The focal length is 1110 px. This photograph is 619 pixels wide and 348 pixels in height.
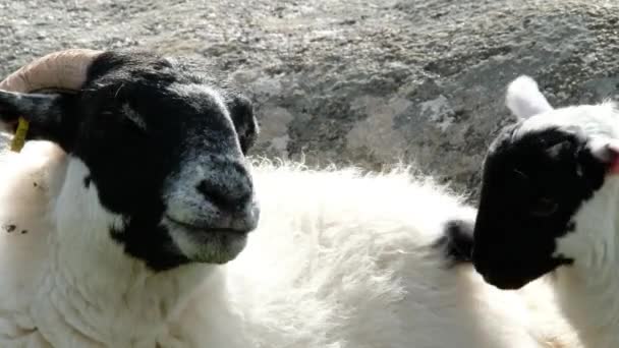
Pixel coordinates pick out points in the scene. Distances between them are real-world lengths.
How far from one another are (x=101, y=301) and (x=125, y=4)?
4.53 metres

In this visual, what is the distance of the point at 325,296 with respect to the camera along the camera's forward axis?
16.5 ft

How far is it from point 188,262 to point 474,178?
249 centimetres

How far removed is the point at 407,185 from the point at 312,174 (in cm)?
49

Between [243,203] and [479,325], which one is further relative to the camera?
[479,325]

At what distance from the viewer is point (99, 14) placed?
823cm

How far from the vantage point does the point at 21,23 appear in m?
8.01

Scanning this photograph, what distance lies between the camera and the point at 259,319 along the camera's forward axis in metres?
4.67

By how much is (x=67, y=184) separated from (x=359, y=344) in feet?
4.99

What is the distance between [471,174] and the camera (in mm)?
6246

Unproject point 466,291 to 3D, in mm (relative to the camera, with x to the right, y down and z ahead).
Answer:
(741, 554, 5234)

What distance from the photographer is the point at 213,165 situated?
3.94 meters

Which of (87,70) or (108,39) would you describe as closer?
(87,70)

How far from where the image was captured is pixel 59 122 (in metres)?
4.32

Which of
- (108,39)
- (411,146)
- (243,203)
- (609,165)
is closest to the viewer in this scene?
(243,203)

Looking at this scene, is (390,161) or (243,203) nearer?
(243,203)

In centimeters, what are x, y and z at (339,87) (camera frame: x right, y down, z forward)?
(18, -53, 673)

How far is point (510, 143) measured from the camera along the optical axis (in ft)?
15.8

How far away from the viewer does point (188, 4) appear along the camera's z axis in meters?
8.16

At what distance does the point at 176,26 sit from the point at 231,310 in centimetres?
361

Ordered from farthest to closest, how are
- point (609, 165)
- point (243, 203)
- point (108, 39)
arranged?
1. point (108, 39)
2. point (609, 165)
3. point (243, 203)

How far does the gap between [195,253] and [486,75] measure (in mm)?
3044

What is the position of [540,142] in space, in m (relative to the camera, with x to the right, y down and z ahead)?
(0.99, -0.13, 4.76)
